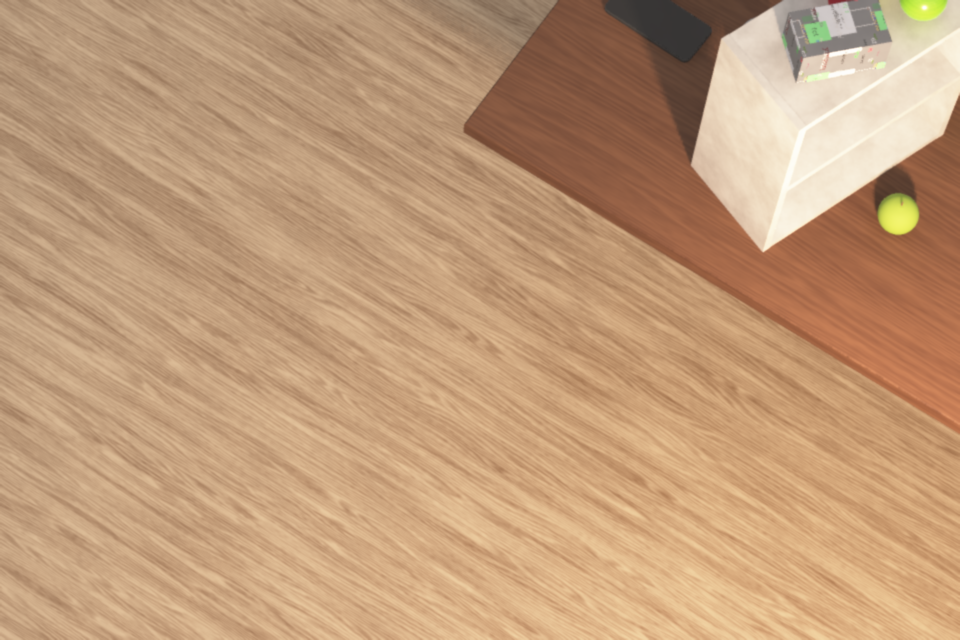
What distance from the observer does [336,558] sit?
5.111m

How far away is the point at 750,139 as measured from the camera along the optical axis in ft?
14.323

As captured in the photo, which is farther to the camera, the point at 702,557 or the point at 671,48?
the point at 702,557

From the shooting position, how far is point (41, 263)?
5307 millimetres

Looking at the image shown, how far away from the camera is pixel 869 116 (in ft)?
14.542

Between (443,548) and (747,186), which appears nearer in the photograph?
(747,186)

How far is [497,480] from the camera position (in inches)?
204.01

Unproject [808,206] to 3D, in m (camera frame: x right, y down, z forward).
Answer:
(0.487, -0.168, 4.575)

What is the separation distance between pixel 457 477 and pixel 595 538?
25.4 cm

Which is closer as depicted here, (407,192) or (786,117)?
(786,117)

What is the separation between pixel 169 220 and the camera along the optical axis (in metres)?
5.352

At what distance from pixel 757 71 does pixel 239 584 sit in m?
1.385

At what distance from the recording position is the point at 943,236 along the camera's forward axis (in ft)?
15.024

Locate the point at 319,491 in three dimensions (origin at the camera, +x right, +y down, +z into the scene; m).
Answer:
(-0.268, 0.287, 5.158)

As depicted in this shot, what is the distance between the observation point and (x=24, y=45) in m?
5.481

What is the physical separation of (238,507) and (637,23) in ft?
3.584

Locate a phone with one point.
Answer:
(662, 25)

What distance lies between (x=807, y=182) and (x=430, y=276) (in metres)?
0.946
